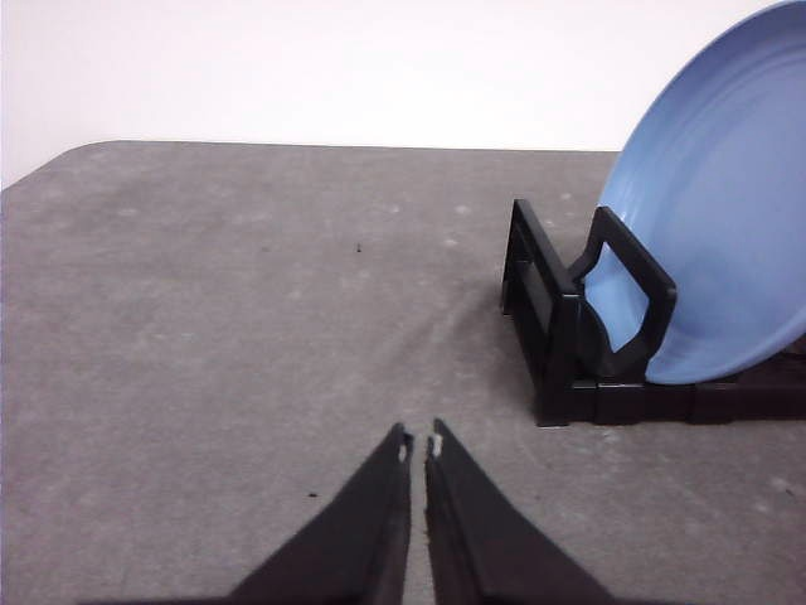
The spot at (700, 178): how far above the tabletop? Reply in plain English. Relative to the tabletop, the height of the spot at (700, 178) is 9.8 cm.
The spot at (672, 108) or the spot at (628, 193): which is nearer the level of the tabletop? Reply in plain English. Of the spot at (672, 108) and the spot at (628, 193), the spot at (628, 193) is lower.
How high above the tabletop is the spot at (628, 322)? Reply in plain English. The spot at (628, 322) is 2.8 cm above the tabletop.
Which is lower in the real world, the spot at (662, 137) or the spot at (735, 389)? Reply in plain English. The one that's lower is the spot at (735, 389).
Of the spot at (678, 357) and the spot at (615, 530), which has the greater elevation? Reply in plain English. The one that's higher is the spot at (678, 357).
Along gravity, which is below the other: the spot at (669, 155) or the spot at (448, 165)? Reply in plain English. The one that's lower is the spot at (448, 165).
